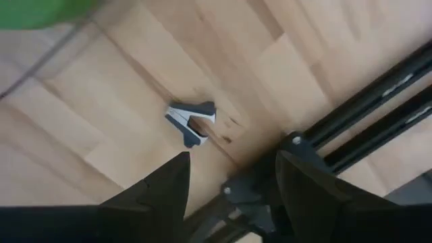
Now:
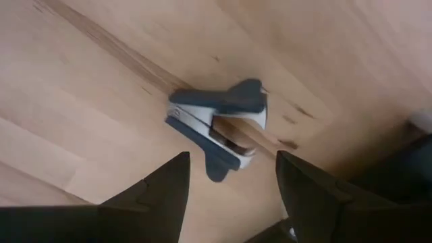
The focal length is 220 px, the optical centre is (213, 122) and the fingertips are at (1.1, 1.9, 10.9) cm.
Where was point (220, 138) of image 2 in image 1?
[192, 129]
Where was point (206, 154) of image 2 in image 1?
[184, 135]
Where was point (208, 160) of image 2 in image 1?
[185, 138]
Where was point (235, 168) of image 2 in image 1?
[197, 144]
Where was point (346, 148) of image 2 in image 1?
[255, 145]
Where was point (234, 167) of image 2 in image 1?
[197, 143]
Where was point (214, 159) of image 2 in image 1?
[188, 138]
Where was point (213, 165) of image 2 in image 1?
[187, 140]
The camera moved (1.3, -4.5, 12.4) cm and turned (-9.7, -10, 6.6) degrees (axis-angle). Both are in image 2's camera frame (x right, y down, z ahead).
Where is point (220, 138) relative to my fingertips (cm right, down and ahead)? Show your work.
Same point in image 1: (192, 129)
Lens distortion: small
Without the rotation = (192, 129) rotated by (9.7, 10, -6.6) degrees = (229, 92)
Disparity in y = 92 − 138 = -46 px
Pixels from centre = 92 − 122 = -30 px
Depth = (focal length × move down − pixels from centre × move ahead) / disparity = (220 × (-4.5) − (-30) × 12.4) / (-46) = (-990 − (-372)) / (-46) = -618 / (-46) = 13.4 cm
Right of the camera = (x − centre x) × depth / focal length = (220 − 213) × 13.4 / 220 = 0.4 cm
Down from the camera = (y − centre y) × depth / focal length = (138 − 122) × 13.4 / 220 = 1.0 cm
From the fingertips = (right, down, depth) − fingertips = (0.4, 1.0, 13.4) − (1.1, 1.9, 10.9) = (-0.7, -0.9, 2.5) cm
Would the fingertips close on that exact spot? no
